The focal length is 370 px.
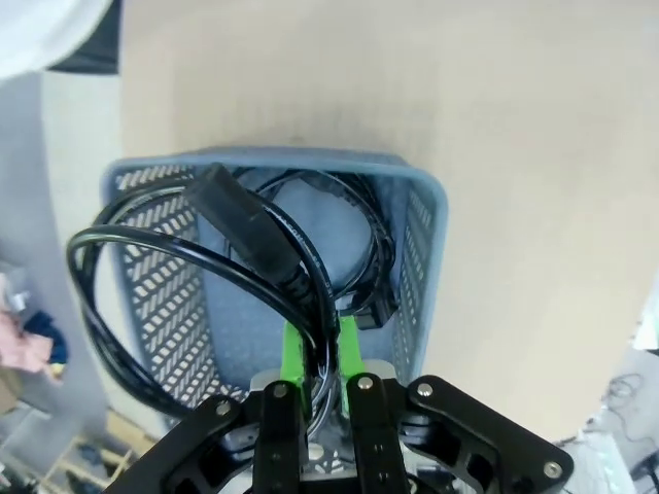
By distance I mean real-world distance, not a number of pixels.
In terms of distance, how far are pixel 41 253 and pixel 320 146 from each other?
78.43 inches

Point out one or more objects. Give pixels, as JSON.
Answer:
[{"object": "open basket", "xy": [422, 248]}, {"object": "cable", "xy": [222, 263]}]

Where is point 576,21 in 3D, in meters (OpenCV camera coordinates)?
(0.219, -0.206, 0.233)

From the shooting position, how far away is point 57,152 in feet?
4.43

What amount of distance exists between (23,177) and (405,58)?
6.598 ft

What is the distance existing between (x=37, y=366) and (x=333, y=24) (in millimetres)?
2518

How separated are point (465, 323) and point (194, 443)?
1.086 ft

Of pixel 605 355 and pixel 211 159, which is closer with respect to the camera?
pixel 211 159

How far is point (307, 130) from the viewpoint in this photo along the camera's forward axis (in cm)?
31.2

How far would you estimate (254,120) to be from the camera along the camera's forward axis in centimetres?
31.4

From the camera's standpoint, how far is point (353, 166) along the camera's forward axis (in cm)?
19.5

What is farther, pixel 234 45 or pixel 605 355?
pixel 605 355

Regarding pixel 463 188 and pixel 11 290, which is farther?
pixel 11 290

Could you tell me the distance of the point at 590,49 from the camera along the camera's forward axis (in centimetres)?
24.1

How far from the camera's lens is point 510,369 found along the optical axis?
15.02 inches

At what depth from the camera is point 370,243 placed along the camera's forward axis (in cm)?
34.0

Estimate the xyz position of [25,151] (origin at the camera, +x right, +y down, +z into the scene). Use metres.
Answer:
(-1.520, -0.501, 1.366)

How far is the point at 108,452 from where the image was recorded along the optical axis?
208.4cm
